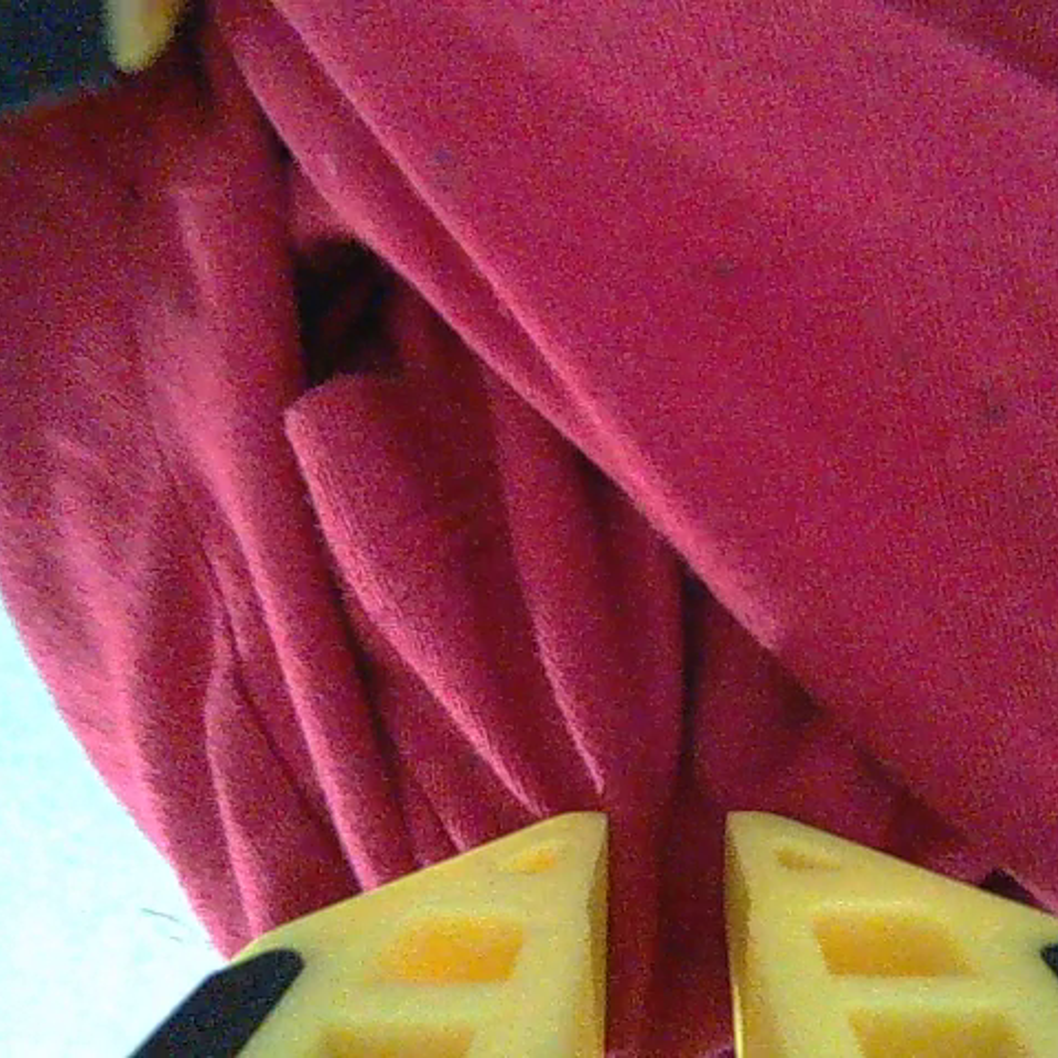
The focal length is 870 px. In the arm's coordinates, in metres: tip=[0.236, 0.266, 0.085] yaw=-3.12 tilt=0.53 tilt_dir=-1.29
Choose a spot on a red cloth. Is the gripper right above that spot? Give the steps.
Red cloth: pixel (818, 413)
Where the gripper would land: (679, 832)
Error right in the picture ~ 0.017 m
Error up in the picture ~ 0.049 m
Picture right, in the arm's axes = (cos(yaw), sin(yaw)) = (cos(-3.12), sin(-3.12)) = (-1.000, -0.022)
Picture up, in the arm's axes = (-sin(yaw), cos(yaw)) = (0.022, -1.000)
Move = error right * picture right + error up * picture up = 0.017 * (-1.000, -0.022) + 0.049 * (0.022, -1.000) = (-0.016, -0.049) m
Target = tip + move = (0.236, 0.266) + (-0.016, -0.049) = (0.220, 0.217) m
Distance to move = sqrt((-0.016)**2 + (-0.049)**2) = 0.052 m
Lined up (within 0.02 m)? 0.052 >= 0.02, so no
